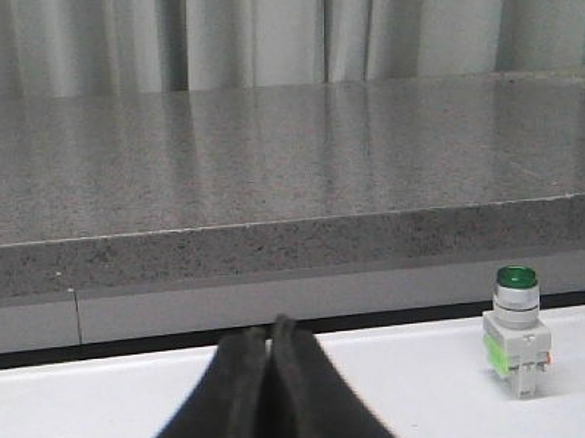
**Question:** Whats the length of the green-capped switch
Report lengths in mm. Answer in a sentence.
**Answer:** In the real world, the longest dimension of the green-capped switch is about 85 millimetres.

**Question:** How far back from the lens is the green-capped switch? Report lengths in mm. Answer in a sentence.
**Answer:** By my estimate, the green-capped switch is 449 millimetres from the camera.

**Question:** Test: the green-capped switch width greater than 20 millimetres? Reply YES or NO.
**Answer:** YES

